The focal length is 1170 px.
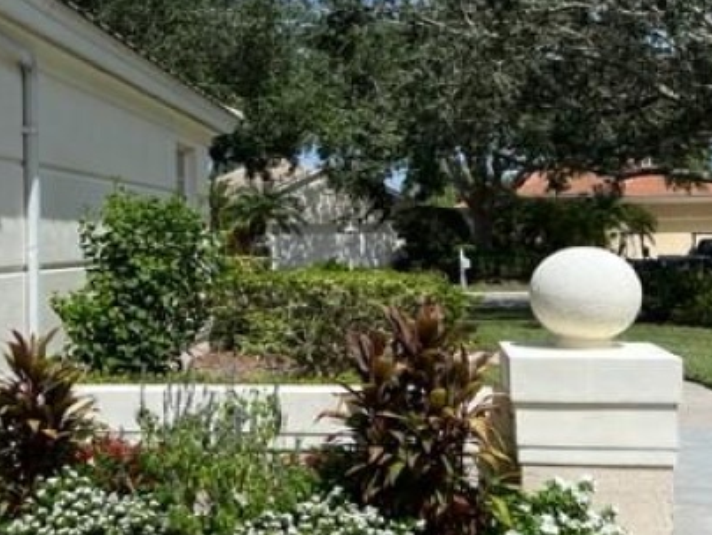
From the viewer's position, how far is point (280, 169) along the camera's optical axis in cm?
3954

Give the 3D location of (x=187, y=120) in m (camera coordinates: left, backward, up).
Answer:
(2.08, -14.25, 1.81)

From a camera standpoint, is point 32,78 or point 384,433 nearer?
point 384,433

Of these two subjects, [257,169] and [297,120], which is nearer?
[297,120]

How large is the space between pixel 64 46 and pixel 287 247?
29.9m

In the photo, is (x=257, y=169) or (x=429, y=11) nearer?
(x=429, y=11)

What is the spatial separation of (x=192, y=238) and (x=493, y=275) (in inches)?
1195

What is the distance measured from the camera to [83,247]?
8908 mm

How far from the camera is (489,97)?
69.6 ft

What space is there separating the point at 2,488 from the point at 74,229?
3.34 meters

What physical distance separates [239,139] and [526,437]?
24.1 meters

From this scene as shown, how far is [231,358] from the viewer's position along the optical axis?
9.31m

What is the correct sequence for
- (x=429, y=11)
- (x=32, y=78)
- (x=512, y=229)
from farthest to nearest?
(x=512, y=229) → (x=429, y=11) → (x=32, y=78)

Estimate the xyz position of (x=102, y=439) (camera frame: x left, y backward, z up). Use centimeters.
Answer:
(149, -684, -101)

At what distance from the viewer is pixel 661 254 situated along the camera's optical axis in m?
53.1

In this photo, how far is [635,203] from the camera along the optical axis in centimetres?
5099

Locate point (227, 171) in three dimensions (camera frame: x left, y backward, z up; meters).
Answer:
(4.16, -37.66, 3.11)

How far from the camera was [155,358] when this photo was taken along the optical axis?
8.37 m

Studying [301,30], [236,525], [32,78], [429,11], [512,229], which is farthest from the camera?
[512,229]

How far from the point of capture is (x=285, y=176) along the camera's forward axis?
39.2m

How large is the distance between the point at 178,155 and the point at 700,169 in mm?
17324

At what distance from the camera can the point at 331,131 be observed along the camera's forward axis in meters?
28.3

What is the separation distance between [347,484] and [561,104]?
16.0 meters
